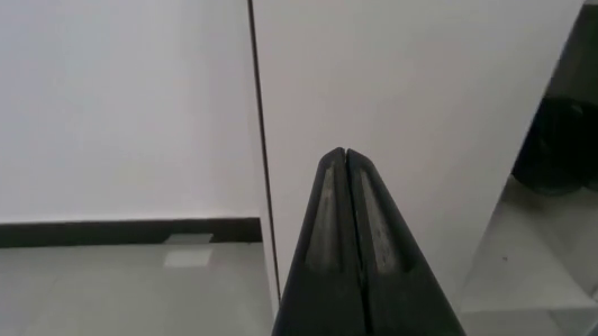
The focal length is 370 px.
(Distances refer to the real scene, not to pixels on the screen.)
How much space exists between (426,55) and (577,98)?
464 millimetres

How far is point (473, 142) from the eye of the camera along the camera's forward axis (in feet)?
1.039

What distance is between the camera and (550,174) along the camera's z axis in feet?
1.321

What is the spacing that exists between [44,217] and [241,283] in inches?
16.80

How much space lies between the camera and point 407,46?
10.33 inches

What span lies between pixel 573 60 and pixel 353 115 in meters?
0.495

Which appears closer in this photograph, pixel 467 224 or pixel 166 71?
pixel 467 224

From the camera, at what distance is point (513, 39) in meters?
0.262

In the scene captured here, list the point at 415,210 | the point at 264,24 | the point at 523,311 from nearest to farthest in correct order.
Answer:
1. the point at 264,24
2. the point at 415,210
3. the point at 523,311

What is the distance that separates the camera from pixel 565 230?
57.5 cm

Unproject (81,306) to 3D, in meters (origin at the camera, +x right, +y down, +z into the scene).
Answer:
(-0.400, 0.255, 0.676)

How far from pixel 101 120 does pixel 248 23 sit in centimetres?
48.2

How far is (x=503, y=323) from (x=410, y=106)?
1.533 ft

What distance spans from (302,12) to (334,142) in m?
0.107

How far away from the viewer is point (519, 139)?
317mm

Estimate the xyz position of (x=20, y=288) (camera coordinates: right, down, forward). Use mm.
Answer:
(-536, 232, 712)

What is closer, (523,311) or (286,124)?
(286,124)

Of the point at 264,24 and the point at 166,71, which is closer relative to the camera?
the point at 264,24

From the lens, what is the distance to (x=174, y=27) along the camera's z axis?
1.752ft

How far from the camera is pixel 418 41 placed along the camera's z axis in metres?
0.260

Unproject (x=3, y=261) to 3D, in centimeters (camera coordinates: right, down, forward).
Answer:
(-60.8, 19.3, 76.5)

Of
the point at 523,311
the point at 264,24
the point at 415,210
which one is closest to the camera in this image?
the point at 264,24

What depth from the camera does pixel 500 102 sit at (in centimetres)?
29.4
